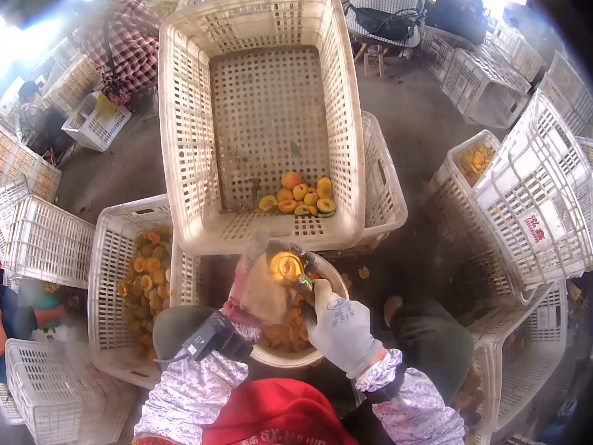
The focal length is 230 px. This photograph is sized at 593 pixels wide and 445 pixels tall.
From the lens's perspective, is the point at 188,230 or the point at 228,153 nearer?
the point at 188,230

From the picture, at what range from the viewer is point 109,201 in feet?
2.825

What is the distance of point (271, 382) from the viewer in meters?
0.354

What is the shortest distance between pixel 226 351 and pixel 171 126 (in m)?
0.395

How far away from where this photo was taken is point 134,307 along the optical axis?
0.586m

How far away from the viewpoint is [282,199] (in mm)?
612

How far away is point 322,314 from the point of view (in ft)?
0.870

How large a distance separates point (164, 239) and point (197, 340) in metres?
0.559

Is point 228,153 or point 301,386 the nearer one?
point 301,386

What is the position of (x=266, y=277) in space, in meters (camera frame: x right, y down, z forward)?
(-0.037, 0.069, 0.281)

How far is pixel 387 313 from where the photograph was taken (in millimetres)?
583

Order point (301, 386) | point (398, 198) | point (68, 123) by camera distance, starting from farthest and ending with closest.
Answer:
point (68, 123) → point (398, 198) → point (301, 386)

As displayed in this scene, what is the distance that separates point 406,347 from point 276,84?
0.681 metres

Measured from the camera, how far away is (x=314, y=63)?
537 mm

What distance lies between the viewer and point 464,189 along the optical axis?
1.614 feet

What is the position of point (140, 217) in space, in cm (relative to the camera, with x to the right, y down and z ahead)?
(-48.4, -2.1, 59.4)

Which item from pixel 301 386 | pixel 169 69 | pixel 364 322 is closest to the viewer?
pixel 364 322

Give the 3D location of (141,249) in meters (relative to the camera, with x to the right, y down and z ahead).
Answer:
(-0.542, 0.088, 0.665)

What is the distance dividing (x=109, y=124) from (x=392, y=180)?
150.2 cm

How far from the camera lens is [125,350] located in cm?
50.7

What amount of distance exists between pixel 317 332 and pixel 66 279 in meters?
0.909

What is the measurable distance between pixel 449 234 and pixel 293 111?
628 mm
